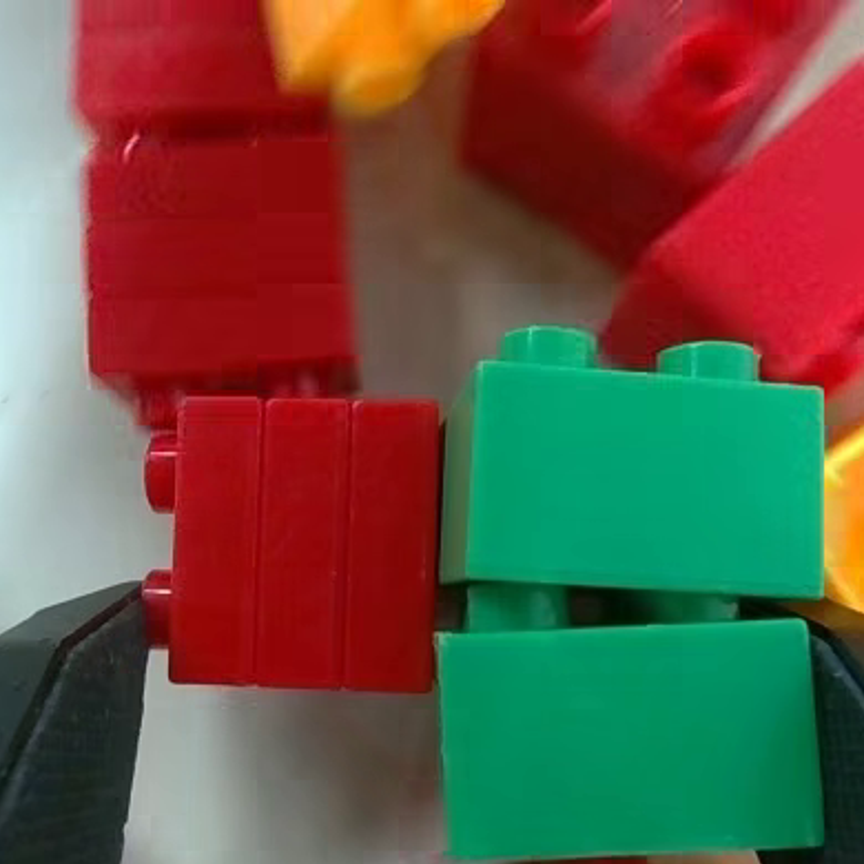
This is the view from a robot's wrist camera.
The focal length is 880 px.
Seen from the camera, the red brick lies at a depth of 9.1 centimeters.
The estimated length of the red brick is 3.0 centimeters.
